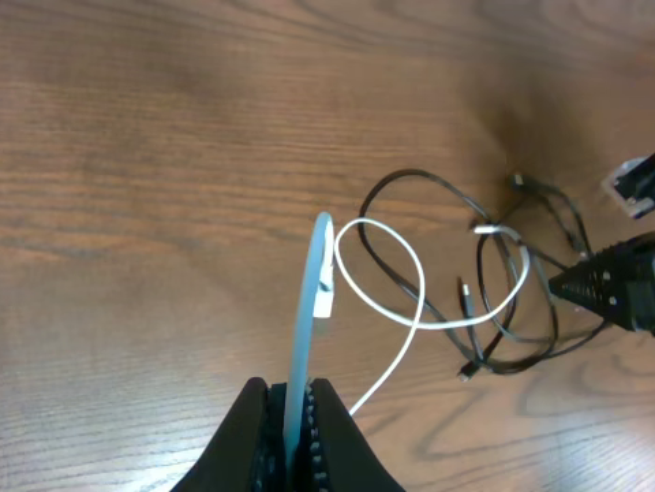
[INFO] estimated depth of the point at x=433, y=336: 47.5 centimetres
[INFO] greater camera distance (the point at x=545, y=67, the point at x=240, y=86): The point at x=545, y=67
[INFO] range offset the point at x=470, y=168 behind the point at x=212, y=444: 45.1 centimetres
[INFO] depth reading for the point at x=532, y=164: 56.1 centimetres
